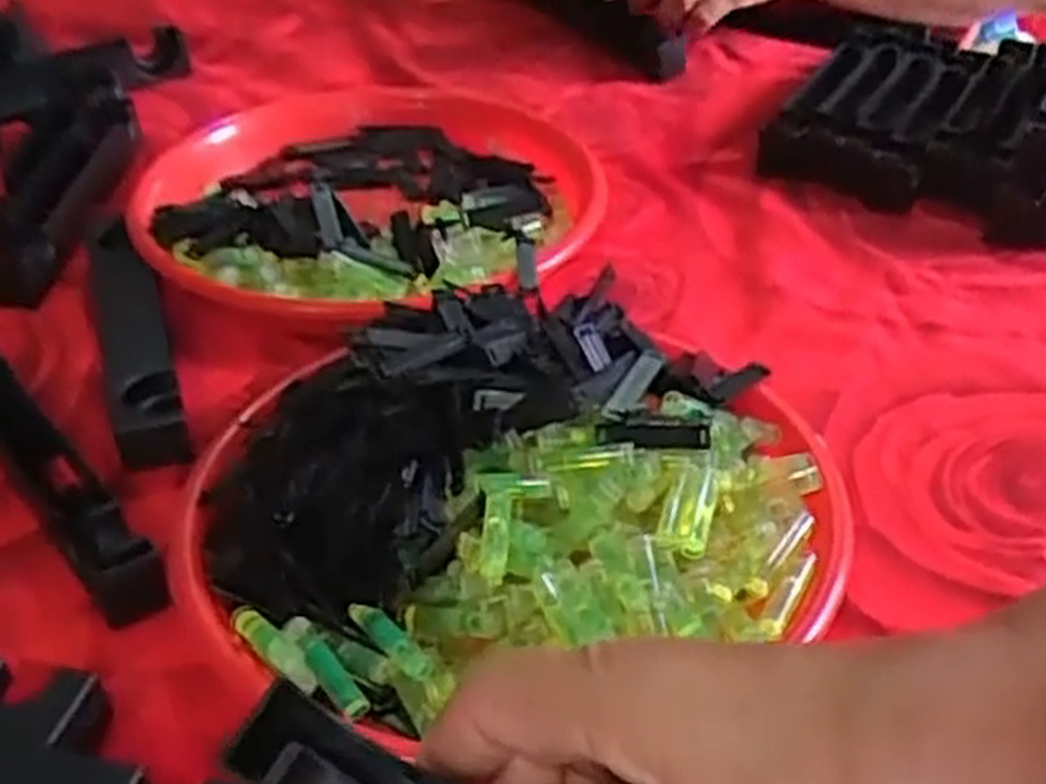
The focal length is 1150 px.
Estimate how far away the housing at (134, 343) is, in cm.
55.1
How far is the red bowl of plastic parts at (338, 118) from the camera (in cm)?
64.1
